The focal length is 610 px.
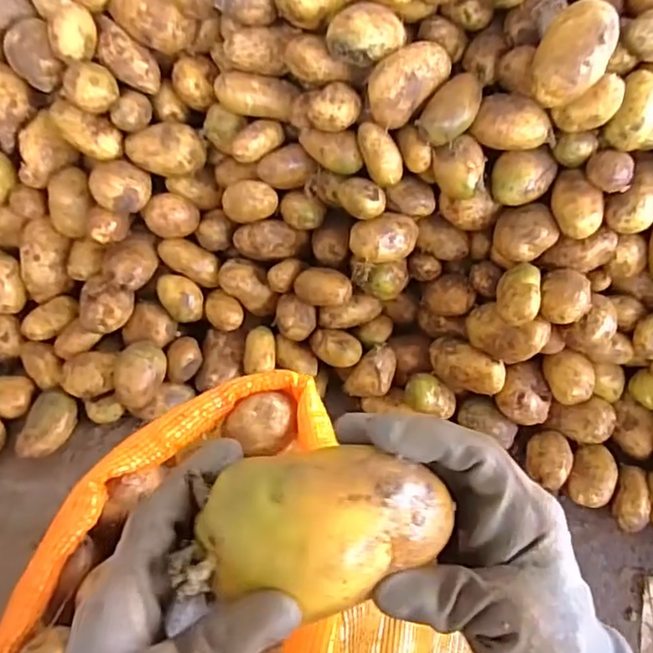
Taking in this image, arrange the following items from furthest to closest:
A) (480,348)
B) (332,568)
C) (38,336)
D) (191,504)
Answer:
(38,336) → (480,348) → (191,504) → (332,568)

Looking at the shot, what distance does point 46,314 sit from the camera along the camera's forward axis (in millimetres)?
932

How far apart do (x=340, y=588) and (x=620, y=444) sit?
29.43 inches

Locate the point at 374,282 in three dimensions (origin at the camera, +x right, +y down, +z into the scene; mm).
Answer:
(67, -59, 839)

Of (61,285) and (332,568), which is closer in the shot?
(332,568)

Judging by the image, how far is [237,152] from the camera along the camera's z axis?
32.94 inches

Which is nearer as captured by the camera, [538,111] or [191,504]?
[191,504]

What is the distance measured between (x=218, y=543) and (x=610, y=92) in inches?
27.88

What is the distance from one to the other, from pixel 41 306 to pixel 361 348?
18.91 inches

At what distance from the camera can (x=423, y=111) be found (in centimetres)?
75.8

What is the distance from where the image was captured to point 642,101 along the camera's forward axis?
72.8 cm

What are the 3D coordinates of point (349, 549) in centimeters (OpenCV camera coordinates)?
(1.0, 9.4, 25.1)

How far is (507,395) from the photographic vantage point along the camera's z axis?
0.843 meters

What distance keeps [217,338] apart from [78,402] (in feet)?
0.705

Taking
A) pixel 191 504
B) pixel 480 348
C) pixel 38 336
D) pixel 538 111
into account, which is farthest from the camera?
pixel 38 336

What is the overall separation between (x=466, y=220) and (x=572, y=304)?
18.0 cm

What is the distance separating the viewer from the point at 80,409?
2.927 feet

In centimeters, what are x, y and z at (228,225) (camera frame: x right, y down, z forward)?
(-14.0, -14.4, 90.7)

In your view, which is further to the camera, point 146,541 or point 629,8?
point 629,8

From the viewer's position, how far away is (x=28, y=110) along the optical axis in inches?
35.65

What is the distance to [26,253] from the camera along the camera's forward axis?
94.9 cm

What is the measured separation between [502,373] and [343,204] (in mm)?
316

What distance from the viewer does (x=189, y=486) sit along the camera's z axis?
28.1cm
